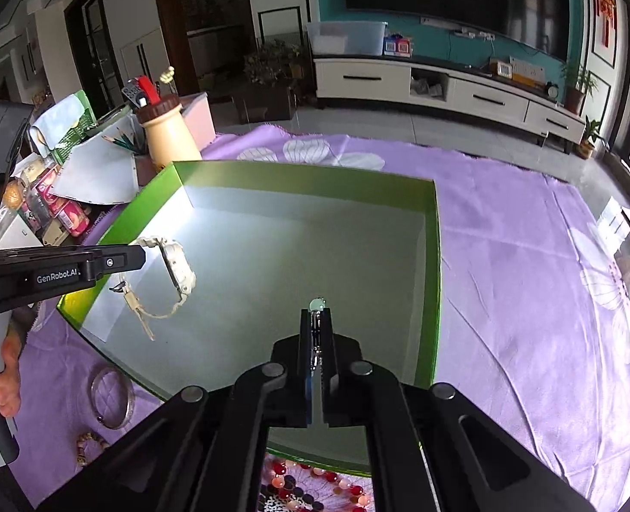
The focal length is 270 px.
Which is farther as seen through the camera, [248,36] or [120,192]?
[248,36]

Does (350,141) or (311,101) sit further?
(311,101)

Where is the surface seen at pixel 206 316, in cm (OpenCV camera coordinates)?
(-9.6, 5.3, 21.5)

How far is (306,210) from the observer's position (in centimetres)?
26.1

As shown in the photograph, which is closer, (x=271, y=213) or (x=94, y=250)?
(x=94, y=250)

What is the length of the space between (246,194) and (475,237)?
0.251 m

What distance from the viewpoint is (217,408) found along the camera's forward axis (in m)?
0.064

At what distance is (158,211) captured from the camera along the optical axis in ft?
0.847

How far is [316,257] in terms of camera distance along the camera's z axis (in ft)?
0.807

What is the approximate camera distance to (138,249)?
17.0 centimetres

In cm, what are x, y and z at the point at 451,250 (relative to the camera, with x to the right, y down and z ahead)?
(13.7, -0.5, 24.1)

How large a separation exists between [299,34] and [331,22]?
0.419 m

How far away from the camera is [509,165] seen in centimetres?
33.9

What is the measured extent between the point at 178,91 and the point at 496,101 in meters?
2.643

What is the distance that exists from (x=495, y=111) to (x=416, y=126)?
60.3cm

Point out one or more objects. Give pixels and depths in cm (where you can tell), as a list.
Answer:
- purple cloth (514,250): 23.2 cm
- watch (179,267): 17.4 cm
- red bead bracelet (316,495)
- silver bangle (112,394)
- wooden bead bracelet (90,441)

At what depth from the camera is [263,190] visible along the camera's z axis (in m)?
0.258

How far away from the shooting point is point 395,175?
0.664 ft
